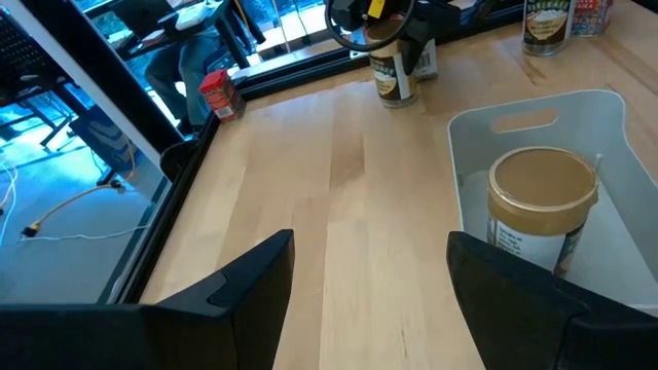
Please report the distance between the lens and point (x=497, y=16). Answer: 555 mm
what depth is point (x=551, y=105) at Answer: 297 mm
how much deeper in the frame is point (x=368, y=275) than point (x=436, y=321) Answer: 48 mm
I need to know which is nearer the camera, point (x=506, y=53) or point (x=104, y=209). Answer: point (x=506, y=53)
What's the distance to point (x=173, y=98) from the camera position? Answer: 2471 mm
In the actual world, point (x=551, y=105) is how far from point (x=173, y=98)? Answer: 2646 mm
